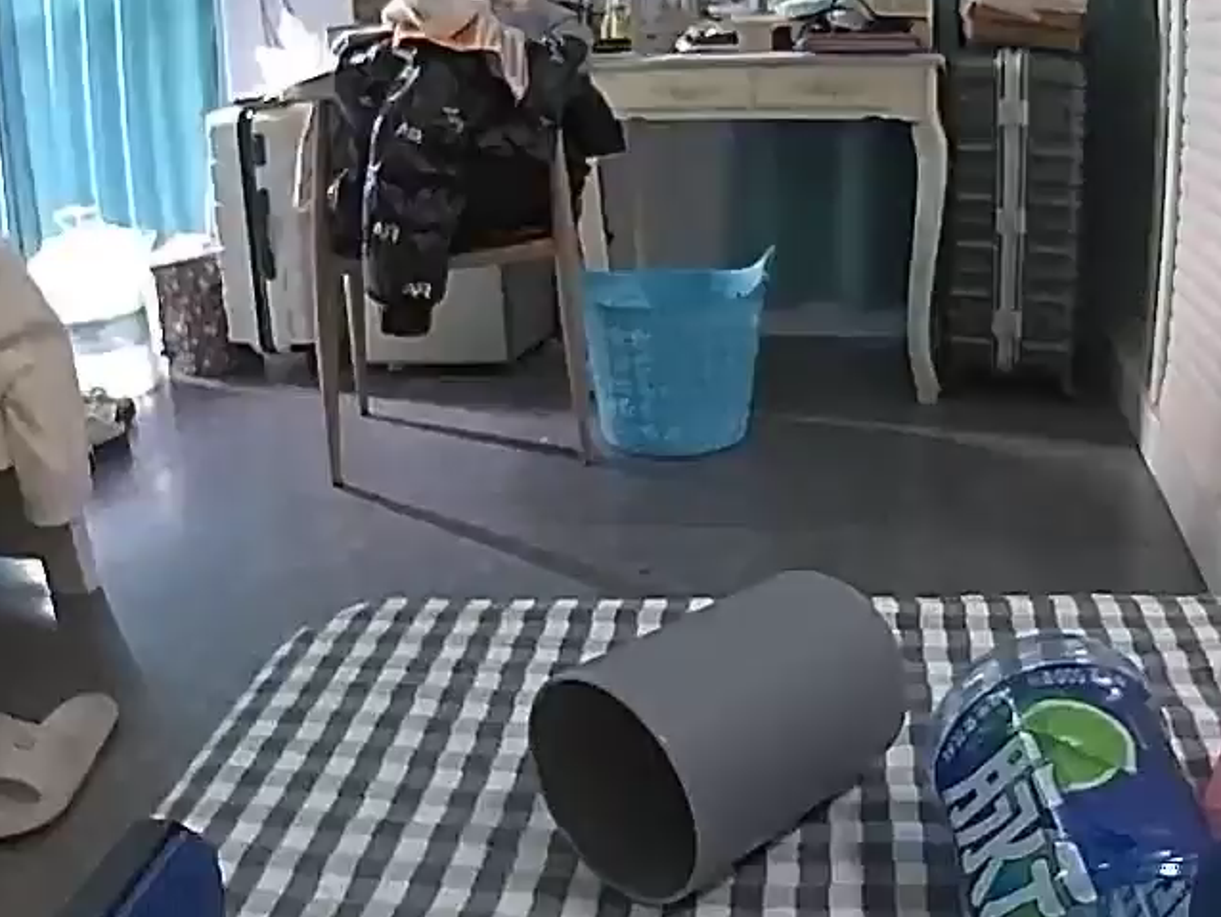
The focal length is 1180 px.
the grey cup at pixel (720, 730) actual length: 11.7 centimetres.
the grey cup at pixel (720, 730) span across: 6.8 centimetres.
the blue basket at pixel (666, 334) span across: 30.2 centimetres.
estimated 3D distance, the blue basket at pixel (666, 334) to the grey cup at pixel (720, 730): 177.2 centimetres.
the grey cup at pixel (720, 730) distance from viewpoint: 30.9 centimetres.
